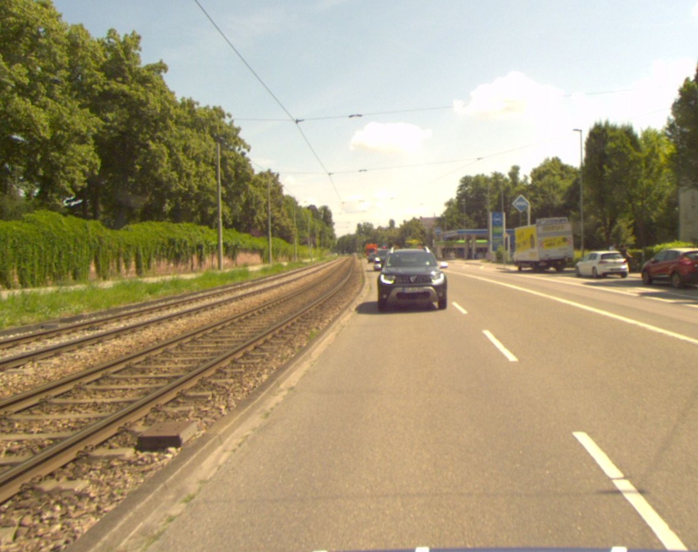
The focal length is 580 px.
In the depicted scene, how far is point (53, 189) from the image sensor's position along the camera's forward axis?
1241 inches

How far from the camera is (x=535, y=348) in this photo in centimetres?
901

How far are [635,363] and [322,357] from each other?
472 centimetres

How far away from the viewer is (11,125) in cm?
2656

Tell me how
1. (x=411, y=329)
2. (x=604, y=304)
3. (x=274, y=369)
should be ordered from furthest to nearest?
(x=604, y=304) → (x=411, y=329) → (x=274, y=369)

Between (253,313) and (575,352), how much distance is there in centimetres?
954

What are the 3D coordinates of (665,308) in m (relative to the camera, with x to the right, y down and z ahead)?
(8.43, 0.86, 14.40)

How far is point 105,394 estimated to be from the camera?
798cm

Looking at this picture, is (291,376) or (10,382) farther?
(10,382)

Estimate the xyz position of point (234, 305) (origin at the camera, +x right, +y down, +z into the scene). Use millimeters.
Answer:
(-3464, 921, 19401)

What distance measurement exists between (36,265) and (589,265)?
26.2 meters

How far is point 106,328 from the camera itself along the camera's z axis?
1443 cm

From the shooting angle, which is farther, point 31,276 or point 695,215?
point 695,215

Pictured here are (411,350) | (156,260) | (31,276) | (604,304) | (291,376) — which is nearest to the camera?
(291,376)

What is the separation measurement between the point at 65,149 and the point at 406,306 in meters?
21.0

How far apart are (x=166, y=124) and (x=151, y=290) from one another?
2248cm

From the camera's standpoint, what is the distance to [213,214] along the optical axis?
5551 centimetres

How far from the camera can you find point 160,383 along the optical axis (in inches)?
336

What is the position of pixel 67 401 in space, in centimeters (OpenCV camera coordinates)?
(-327, 148, 751)

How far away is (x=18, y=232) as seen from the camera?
2458 centimetres

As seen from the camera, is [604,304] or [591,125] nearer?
[604,304]

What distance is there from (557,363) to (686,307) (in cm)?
924

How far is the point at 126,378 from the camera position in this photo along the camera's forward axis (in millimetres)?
8783
